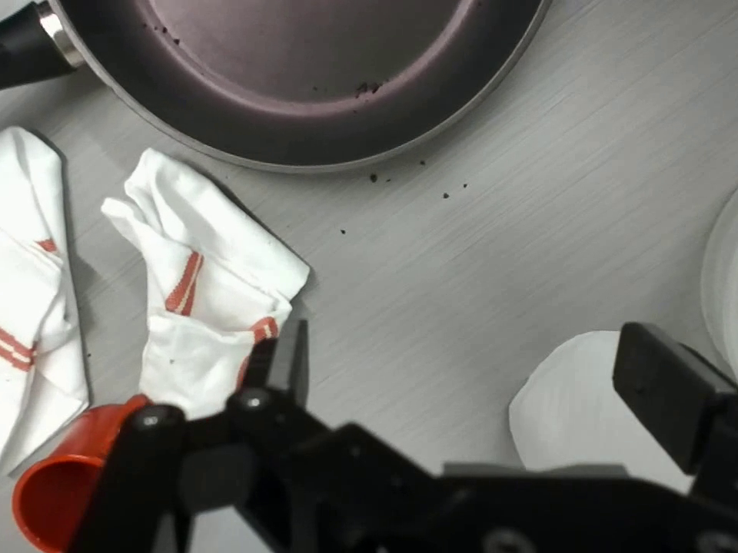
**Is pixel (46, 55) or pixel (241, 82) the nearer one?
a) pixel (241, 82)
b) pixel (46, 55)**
b)

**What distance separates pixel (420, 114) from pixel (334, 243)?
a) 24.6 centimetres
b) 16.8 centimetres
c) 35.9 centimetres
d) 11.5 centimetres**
d)

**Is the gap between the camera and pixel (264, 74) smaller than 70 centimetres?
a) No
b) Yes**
b)

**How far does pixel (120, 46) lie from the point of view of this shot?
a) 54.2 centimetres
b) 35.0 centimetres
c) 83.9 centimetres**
b)

